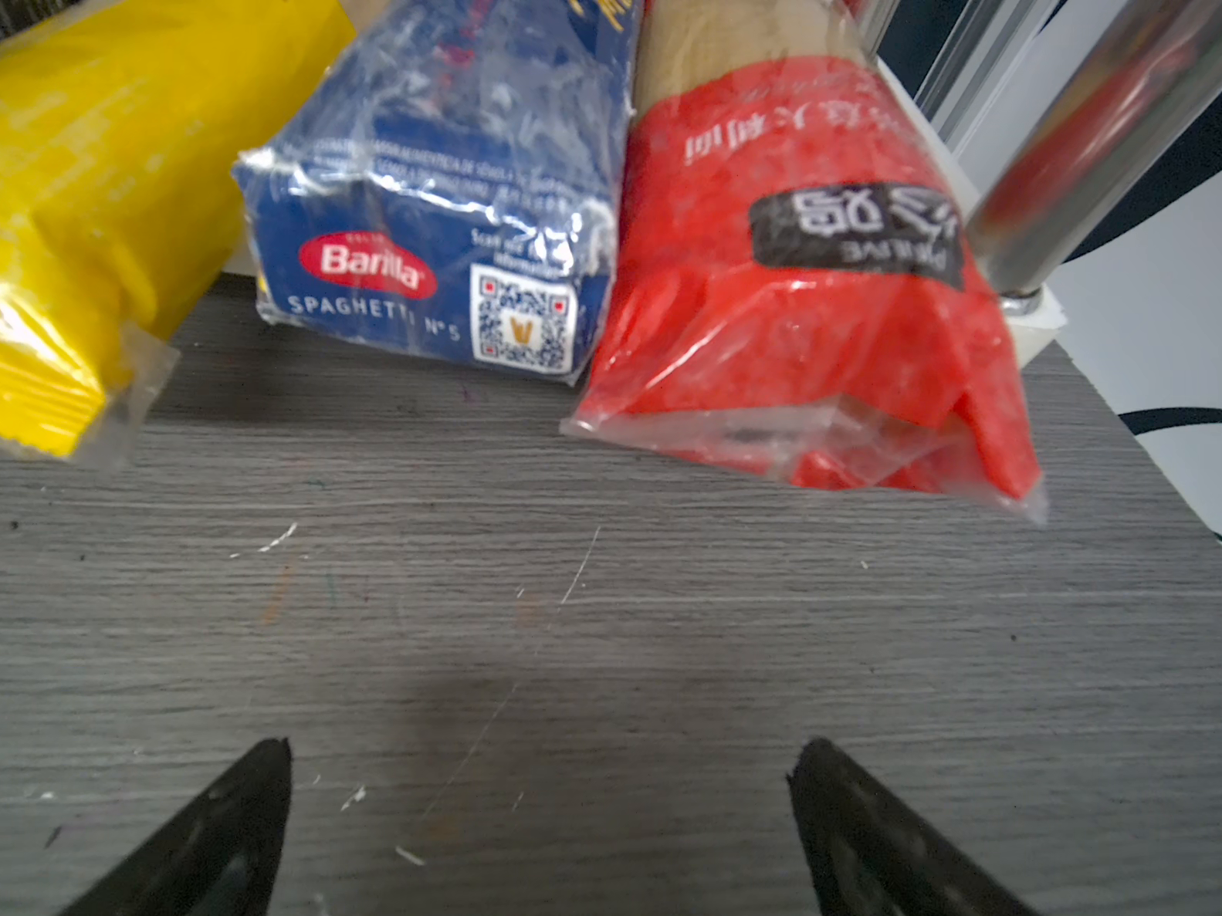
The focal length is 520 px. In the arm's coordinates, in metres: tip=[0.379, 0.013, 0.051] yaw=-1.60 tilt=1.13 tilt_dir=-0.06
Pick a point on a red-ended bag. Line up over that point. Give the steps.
Red-ended bag: at (803, 355)
Where the gripper would land: (532, 798)
Gap right in the picture ≈ 0.039 m
Gap up in the picture ≈ 0.045 m
Picture right, in the arm's axes = (cos(yaw), sin(yaw)) = (cos(-1.60), sin(-1.60)) = (-0.029, -1.000)
Picture up, in the arm's axes = (-sin(yaw), cos(yaw)) = (1.000, -0.029)
Move = gap right × picture right + gap up × picture up = 0.039 × (-0.029, -1.000) + 0.045 × (1.000, -0.029) = (0.044, -0.040) m
New position = tip + move = (0.379, 0.013) + (0.044, -0.040) = (0.423, -0.027) m
Distance to move = √(0.044² + (-0.040)²) = 0.059 m
Lined up to begin with (within 0.02 m)? 0.059 ≥ 0.02, so no
